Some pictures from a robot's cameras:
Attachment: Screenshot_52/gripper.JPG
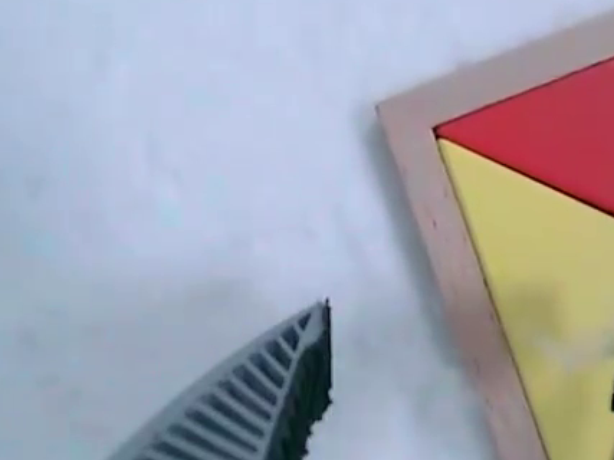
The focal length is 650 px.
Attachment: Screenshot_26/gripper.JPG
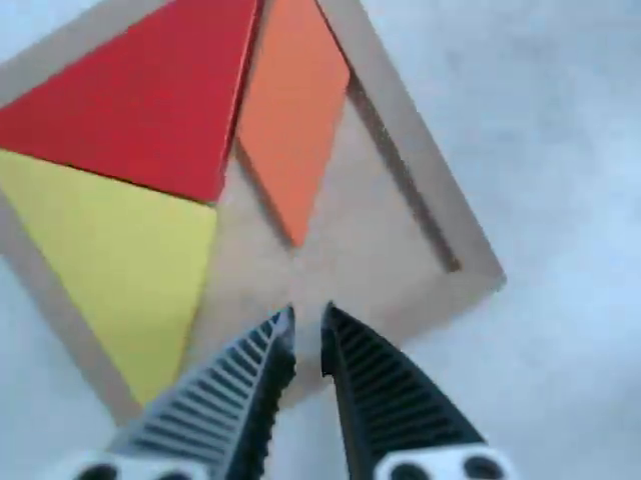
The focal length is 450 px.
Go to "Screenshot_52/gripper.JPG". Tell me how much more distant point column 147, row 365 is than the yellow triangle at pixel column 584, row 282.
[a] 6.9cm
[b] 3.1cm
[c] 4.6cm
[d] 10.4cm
[b] 3.1cm
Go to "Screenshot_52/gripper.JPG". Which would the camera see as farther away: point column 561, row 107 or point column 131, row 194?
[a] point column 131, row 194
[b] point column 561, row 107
[a] point column 131, row 194
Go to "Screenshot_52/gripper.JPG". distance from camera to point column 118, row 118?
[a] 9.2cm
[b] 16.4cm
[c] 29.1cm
[b] 16.4cm
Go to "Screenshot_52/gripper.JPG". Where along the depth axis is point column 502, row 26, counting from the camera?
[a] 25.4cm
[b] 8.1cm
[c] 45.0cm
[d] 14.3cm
[d] 14.3cm
